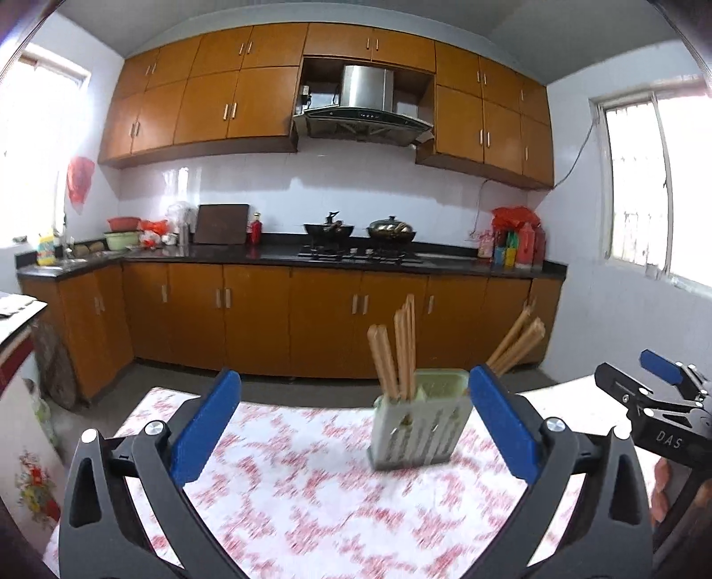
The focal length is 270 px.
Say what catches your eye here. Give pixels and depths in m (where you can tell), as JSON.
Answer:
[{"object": "floral-fronted cabinet", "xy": [27, 446]}, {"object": "red-and-white patterned cloth", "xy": [285, 490], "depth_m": 0.284}, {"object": "pale green slotted utensil holder", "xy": [418, 423], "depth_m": 0.314}, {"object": "kitchen counter", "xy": [356, 261], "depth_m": 1.481}]

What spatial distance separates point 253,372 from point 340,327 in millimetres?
607

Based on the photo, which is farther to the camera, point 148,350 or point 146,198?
point 146,198

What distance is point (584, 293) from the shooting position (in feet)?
4.694

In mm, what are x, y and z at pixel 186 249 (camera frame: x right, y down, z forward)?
(-1100, -260, 1538)

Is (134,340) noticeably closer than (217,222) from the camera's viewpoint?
Yes

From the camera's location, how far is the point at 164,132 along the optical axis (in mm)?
1282

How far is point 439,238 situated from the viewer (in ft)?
6.719

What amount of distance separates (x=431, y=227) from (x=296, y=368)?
1.407 metres

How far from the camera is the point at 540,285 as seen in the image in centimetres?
162.2

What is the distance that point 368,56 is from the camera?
133.1cm

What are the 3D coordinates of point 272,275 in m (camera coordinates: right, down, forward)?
(-0.437, -0.072, 1.400)

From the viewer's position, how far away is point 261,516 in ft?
0.766

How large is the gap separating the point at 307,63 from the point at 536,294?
7.378ft

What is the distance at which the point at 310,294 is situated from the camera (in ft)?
4.754

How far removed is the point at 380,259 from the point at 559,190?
1.613 meters

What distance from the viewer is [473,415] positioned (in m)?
0.468

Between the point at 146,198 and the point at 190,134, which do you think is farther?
the point at 146,198
